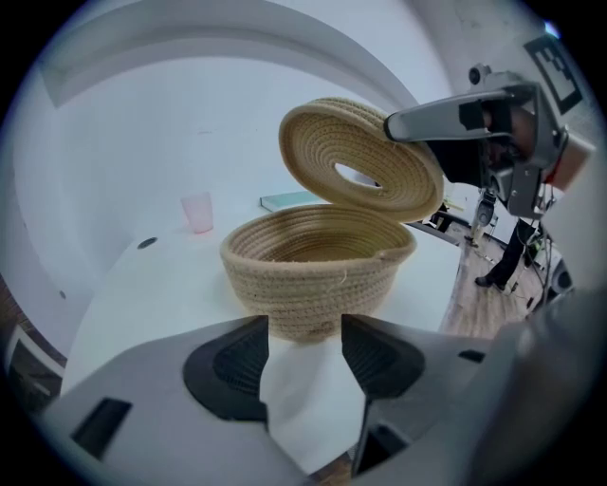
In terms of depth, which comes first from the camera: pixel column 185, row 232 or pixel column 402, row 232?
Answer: pixel column 402, row 232
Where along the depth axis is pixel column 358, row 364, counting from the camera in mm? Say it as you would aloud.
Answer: sixty-seven millimetres
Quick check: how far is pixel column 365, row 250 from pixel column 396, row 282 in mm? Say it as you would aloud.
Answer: sixty-nine millimetres
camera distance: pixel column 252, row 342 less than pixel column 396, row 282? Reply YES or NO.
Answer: YES
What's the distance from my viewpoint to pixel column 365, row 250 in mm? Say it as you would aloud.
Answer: two hundred twenty millimetres
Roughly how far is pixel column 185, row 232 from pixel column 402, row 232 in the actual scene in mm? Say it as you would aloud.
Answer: five hundred seven millimetres
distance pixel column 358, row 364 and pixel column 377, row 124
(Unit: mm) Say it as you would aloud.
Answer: one hundred seventy-seven millimetres
